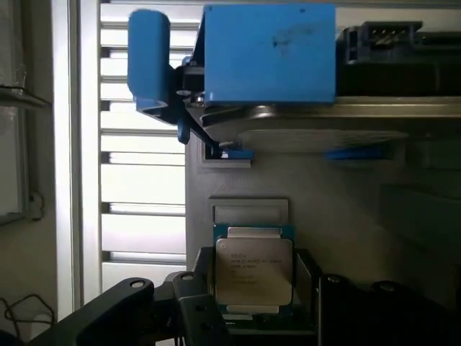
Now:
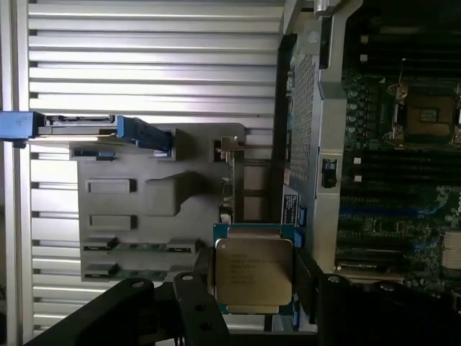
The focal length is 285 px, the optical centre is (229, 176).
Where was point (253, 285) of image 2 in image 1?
moved
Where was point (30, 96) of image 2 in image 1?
[100, 55]
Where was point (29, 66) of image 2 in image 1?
[100, 3]
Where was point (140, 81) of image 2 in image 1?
hidden
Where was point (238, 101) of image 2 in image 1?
out of view
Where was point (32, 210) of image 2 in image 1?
[101, 250]
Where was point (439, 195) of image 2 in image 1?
out of view
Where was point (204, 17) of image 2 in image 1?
out of view
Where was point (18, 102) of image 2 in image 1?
[77, 66]
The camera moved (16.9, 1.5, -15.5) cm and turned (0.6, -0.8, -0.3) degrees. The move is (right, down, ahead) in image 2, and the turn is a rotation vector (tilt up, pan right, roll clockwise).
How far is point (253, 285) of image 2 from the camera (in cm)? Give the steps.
In image 1: it moved, so can't triangulate
Depth ~ 14.0 cm
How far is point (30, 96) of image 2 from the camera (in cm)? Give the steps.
In image 1: (100, 55)
Lens distortion: small
Corrected for the turn = (100, 55) rotated by (-0.6, 0.8, 0.3) degrees = (106, 59)
Disparity in x = 106 - 30 = 76 px
Pixels from centre = 106 - 229 = -123 px
Depth = (focal length * move right - pixels from centre * move ahead) / disparity = (285 * 16.9 - (-123) * (-15.5)) / 76 = (4816.5 - 1906.5) / 76 = 2910 / 76 = 38.3 cm
